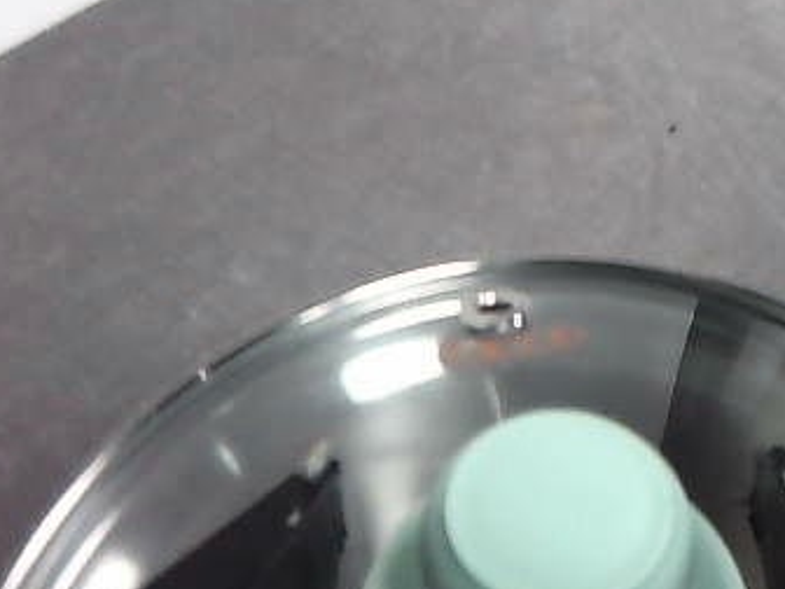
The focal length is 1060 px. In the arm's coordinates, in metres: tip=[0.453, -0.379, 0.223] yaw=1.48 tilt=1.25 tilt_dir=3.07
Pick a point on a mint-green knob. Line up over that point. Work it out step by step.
Mint-green knob: at (557, 550)
Going straight down, the gripper lands at: (558, 487)
Offset right in the picture ≈ 0.000 m
Offset up in the picture ≈ -0.010 m
Picture right, in the arm's axes = (cos(yaw), sin(yaw)) = (cos(1.48), sin(1.48)) = (0.091, 0.996)
Picture up, in the arm's axes = (-sin(yaw), cos(yaw)) = (-0.996, 0.091)
Move = offset right × picture right + offset up × picture up = 0.000 × (0.091, 0.996) + (-0.010) × (-0.996, 0.091) = (0.010, -0.001) m
Goal = tip + move = (0.453, -0.379) + (0.010, -0.001) = (0.463, -0.380) m
Distance to move = √(0.010² + (-0.001)²) = 0.010 m
Lined up before the move (within 0.02 m)? 0.010 < 0.02, so yes
